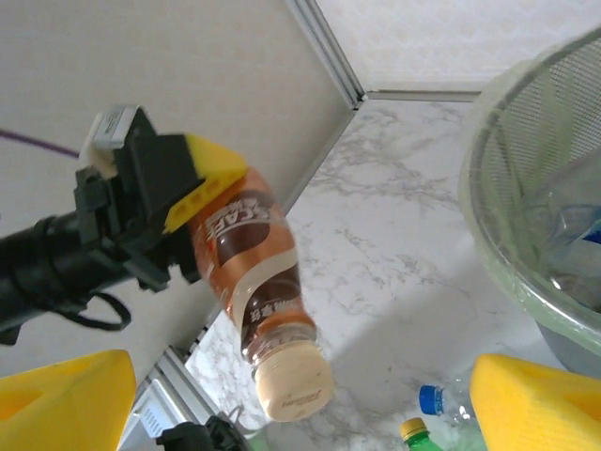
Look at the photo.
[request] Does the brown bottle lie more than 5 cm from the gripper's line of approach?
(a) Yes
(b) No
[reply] b
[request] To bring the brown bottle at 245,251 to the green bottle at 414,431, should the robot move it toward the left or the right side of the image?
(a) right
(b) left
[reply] a
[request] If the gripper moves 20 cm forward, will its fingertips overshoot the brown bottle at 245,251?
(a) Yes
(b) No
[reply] a
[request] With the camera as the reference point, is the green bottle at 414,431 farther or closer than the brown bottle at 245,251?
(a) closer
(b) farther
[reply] b
